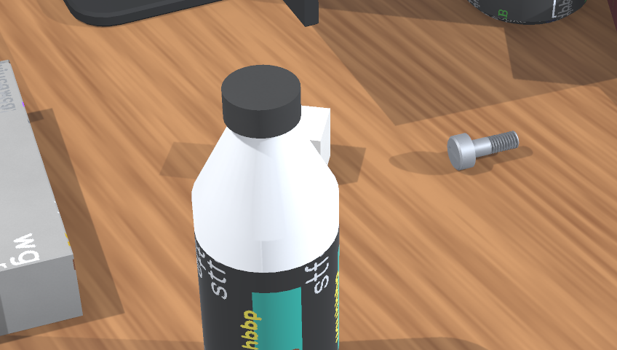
The direct distance between the bottle located at [266, 224] and the bolt located at [478, 147] works out to 24 cm.
The direct distance between the spot at [515, 130] and the spot at [4, 137] works out to 28 cm.
The direct distance between the spot at [49, 109] and the spot at [255, 164] works out to 31 cm.
The direct distance between the spot at [209, 334] and the spot at [228, 116] works out to 11 cm.
From the look of it, the spot at [336, 222] is 55 cm from the camera.
The depth of the bolt located at [478, 147] is 74 cm.
